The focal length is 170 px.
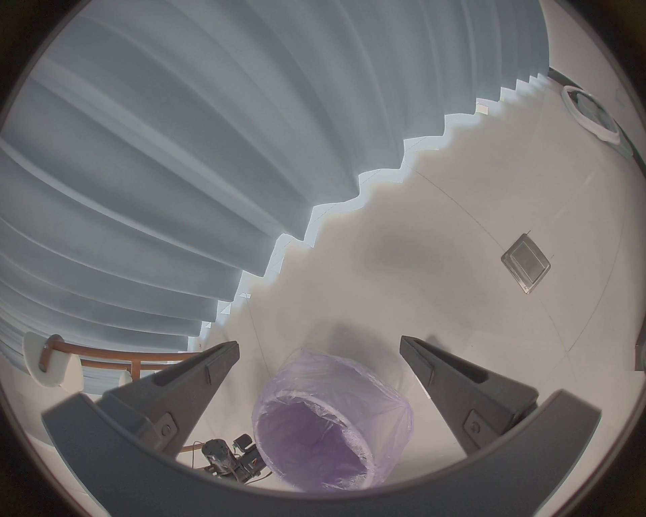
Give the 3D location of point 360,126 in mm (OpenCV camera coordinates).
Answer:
(99, -341, 381)

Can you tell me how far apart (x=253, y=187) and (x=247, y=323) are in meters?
0.51

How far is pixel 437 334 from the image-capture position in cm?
34.6

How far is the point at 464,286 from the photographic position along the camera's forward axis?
0.35 meters

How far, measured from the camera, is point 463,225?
0.39 m

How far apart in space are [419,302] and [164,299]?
84.6 centimetres

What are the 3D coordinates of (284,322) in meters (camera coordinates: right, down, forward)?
(-0.123, 0.210, 0.546)

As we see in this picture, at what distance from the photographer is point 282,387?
0.770 feet

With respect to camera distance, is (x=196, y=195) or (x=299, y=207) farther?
(x=299, y=207)

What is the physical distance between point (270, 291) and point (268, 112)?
1.772 ft

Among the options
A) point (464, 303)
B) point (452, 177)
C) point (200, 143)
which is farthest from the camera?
point (452, 177)

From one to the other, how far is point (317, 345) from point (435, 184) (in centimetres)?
59.9

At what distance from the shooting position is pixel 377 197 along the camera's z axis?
0.53 m

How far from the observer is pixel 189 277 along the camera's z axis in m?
0.50

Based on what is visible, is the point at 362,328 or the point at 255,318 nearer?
the point at 362,328

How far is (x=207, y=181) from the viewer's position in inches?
13.85

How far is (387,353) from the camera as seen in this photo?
0.39 m

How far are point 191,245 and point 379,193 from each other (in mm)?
570

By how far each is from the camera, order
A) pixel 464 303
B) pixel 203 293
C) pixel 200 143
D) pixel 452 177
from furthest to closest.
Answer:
pixel 203 293 → pixel 452 177 → pixel 464 303 → pixel 200 143

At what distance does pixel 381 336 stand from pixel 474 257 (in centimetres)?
31.1

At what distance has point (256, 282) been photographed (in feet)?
2.17

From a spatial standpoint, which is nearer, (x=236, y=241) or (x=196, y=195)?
(x=196, y=195)

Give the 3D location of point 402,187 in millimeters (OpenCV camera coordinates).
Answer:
(253, -223, 498)
